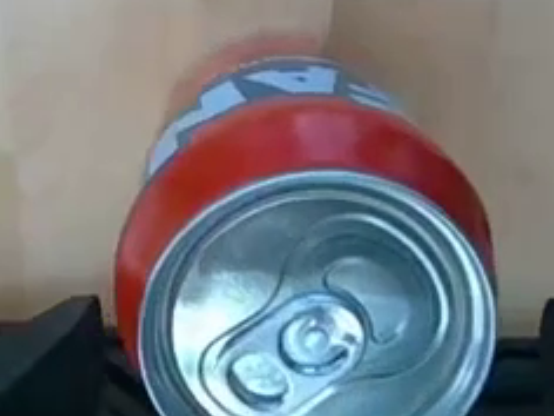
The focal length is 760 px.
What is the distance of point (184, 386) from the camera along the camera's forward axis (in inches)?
4.56

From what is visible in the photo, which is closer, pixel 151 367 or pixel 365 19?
pixel 151 367

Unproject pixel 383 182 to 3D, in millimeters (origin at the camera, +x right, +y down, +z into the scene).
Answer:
(15, -4, 108)

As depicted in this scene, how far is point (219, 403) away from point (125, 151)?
0.126 metres

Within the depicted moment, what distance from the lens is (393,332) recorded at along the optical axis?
4.58 inches

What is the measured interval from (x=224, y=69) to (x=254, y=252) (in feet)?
0.397

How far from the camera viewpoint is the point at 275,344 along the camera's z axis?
0.375 ft

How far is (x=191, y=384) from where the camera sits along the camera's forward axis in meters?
0.116

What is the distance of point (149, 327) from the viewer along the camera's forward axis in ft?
0.371

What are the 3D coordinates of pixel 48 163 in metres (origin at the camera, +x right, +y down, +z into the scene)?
(-0.070, -0.014, 0.227)

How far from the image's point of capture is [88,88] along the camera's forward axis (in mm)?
220

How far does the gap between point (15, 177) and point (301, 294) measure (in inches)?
5.69

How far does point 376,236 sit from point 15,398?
5.6cm

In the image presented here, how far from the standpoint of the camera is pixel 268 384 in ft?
0.383

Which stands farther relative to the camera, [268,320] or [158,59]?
[158,59]

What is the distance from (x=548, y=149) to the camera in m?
0.237

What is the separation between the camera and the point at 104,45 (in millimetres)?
216

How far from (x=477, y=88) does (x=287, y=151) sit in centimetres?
13.4

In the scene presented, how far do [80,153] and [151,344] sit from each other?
4.95 inches

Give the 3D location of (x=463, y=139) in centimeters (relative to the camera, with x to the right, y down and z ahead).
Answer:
(5.6, -2.1, 23.3)
